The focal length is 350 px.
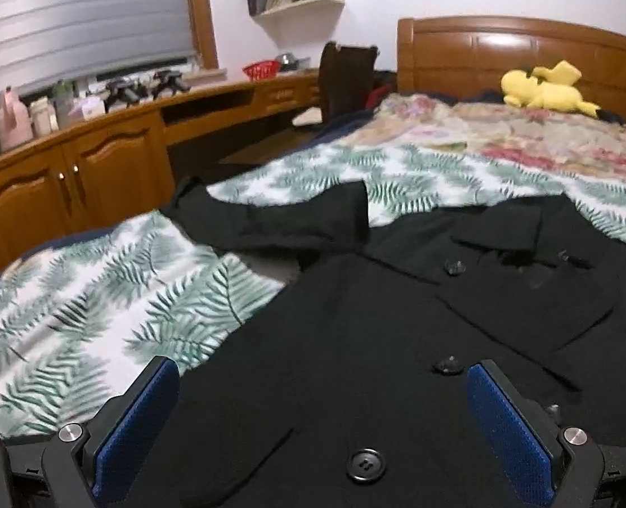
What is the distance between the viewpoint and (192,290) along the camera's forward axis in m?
0.377

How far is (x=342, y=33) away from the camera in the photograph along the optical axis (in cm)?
179.5

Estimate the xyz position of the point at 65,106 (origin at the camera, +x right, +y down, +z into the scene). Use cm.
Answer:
(-94.9, -56.9, 98.7)

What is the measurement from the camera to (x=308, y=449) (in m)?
0.189

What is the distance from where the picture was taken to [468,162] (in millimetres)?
710

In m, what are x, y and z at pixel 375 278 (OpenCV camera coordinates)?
(0.060, 0.024, 0.329)

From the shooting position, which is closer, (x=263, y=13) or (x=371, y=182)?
(x=371, y=182)

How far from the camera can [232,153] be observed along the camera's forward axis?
60.10 inches

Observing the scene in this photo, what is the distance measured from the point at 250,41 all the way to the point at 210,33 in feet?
1.080

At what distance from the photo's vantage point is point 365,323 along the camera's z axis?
11.10 inches

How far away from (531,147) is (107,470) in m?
1.152

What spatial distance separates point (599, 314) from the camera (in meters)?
0.237

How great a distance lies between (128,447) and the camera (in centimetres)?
7.3

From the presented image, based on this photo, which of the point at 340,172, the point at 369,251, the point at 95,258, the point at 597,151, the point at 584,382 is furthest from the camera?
the point at 597,151

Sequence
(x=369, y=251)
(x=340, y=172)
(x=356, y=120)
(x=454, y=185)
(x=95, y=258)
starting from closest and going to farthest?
(x=369, y=251)
(x=95, y=258)
(x=454, y=185)
(x=340, y=172)
(x=356, y=120)

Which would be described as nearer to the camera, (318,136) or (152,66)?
(318,136)

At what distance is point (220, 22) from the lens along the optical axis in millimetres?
1625

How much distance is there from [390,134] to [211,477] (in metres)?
1.108

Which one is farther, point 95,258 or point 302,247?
point 95,258

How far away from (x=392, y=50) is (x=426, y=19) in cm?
28.9

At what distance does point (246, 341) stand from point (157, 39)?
70.47 inches

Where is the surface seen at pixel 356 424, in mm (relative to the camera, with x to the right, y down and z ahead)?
(27, 109, 202)

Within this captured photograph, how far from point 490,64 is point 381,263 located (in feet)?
5.173
